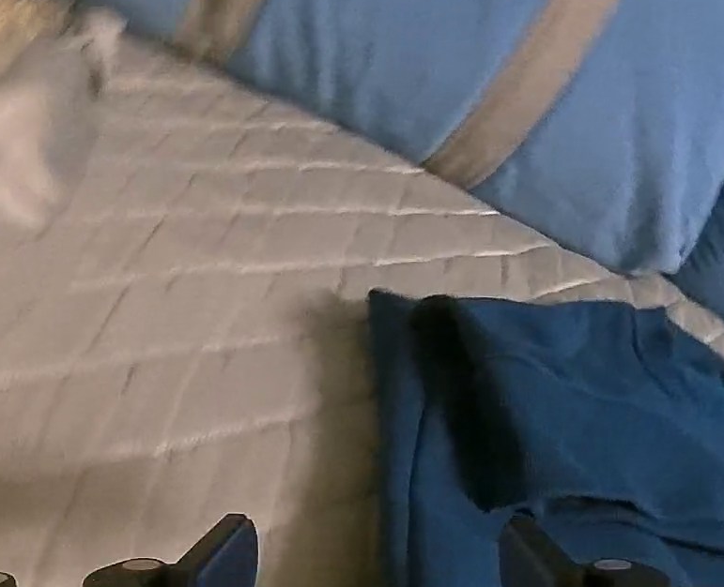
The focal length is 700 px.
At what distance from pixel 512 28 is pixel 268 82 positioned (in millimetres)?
164

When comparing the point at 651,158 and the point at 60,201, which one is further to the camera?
the point at 651,158

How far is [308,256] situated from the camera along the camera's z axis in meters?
0.365

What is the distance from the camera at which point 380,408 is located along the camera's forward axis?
0.933 feet

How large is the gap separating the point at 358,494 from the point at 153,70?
312 millimetres

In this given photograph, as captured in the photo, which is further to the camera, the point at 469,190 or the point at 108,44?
the point at 469,190

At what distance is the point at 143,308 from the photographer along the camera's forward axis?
28.6cm

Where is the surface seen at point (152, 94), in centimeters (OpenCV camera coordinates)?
(-13.0, -12.7, 41.3)

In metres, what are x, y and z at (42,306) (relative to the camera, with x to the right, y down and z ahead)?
(-0.128, 0.003, 0.260)

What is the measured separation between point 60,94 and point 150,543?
245 millimetres

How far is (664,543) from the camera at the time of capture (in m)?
0.268

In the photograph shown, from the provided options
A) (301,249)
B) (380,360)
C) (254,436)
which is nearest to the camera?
(254,436)

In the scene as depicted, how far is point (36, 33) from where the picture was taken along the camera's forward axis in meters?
0.358

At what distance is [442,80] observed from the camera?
44.2 centimetres

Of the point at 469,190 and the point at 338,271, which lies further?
the point at 469,190

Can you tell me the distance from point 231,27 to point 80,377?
271mm

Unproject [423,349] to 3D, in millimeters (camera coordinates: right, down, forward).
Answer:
(25, 23, 286)

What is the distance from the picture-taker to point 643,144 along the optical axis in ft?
1.506

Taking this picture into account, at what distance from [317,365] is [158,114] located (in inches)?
7.87

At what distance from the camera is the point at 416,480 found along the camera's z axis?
0.777 ft

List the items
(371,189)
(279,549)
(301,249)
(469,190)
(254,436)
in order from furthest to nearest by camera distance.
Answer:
1. (469,190)
2. (371,189)
3. (301,249)
4. (254,436)
5. (279,549)

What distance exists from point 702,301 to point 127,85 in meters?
0.468

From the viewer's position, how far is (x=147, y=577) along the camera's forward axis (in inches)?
3.87
